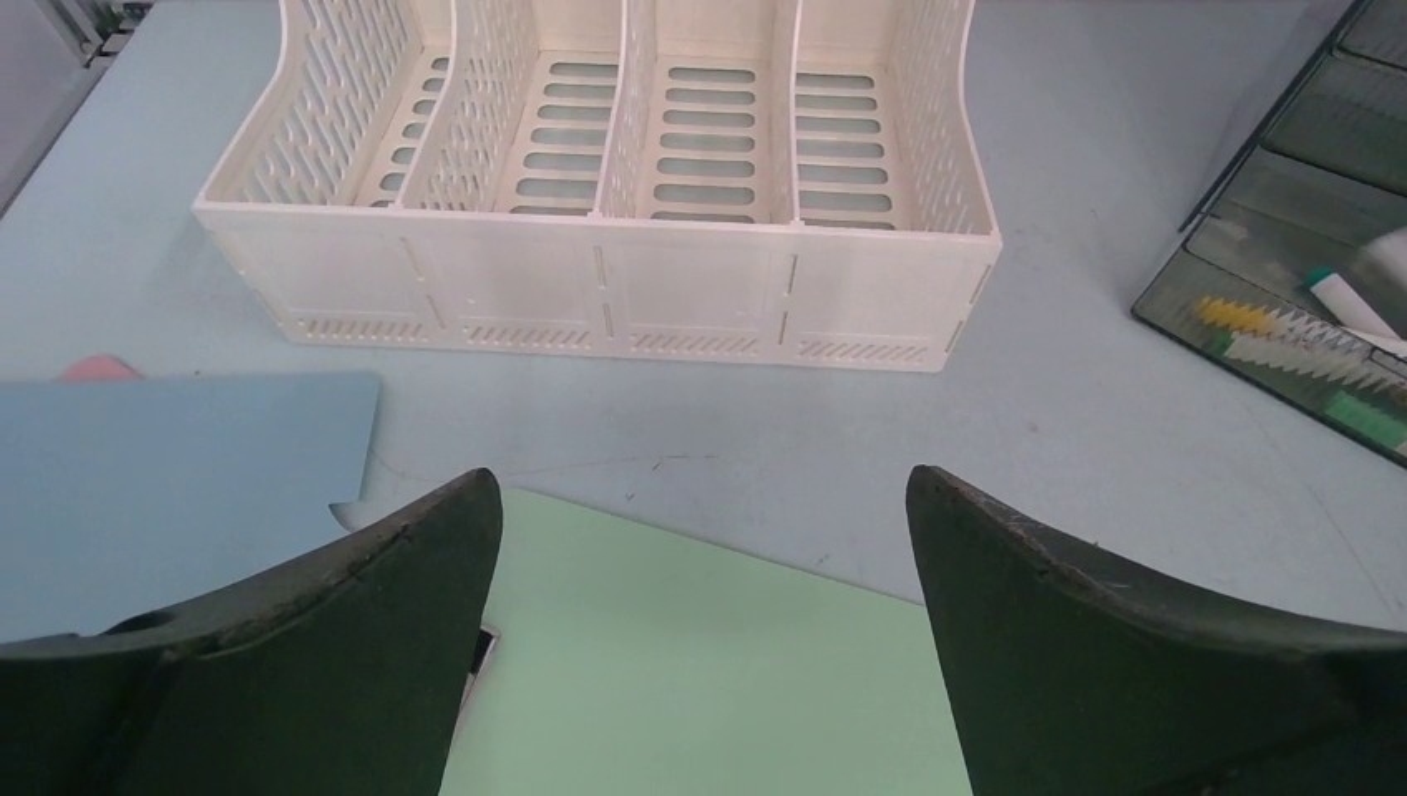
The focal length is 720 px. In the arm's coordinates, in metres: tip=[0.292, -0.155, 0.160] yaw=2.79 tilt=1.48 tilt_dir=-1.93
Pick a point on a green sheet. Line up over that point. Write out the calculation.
Green sheet: at (701, 670)
Spot straight below the gripper: (690, 669)
Gap right in the image: about 0.004 m
Gap up in the image: about -0.001 m
Image right, in the arm's axes = (cos(yaw), sin(yaw)) = (cos(2.79), sin(2.79)) = (-0.939, 0.344)
Image up, in the arm's axes = (-sin(yaw), cos(yaw)) = (-0.344, -0.939)
Move = gap right * image right + gap up * image up = 0.004 * (-0.939, 0.344) + (-0.001) * (-0.344, -0.939) = (-0.003, 0.002) m
New position = tip + move = (0.292, -0.155) + (-0.003, 0.002) = (0.289, -0.153) m
Distance to move = sqrt((-0.003)^2 + 0.002^2) = 0.004 m
Lined up to begin with (within 0.02 m)? 0.004 < 0.02, so yes
